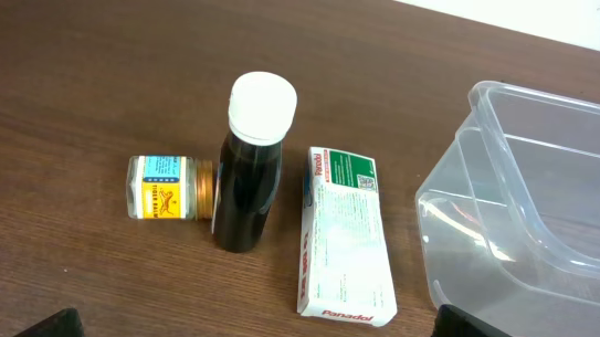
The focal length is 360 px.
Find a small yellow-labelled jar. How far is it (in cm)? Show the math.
Position in the image: (170, 180)
Opposite edges: (169, 156), (169, 218)
Size in the image = 218 − 156 = 62 px
Actual size ≈ 3.8 cm
Depth = focal length × actual size / size in the image = 360 × 3.8 / 62 = 22.1 cm
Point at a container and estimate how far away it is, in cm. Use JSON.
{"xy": [515, 198], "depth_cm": 17.3}
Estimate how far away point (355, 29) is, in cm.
45.5
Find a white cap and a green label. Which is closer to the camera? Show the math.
White cap: at (264, 97), depth ≈ 16.0 cm
Green label: at (350, 166), depth ≈ 26.0 cm
Depths: 16.0 < 26.0
Closer to the camera: white cap
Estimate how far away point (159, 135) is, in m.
0.29
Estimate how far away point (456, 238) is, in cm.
22.7
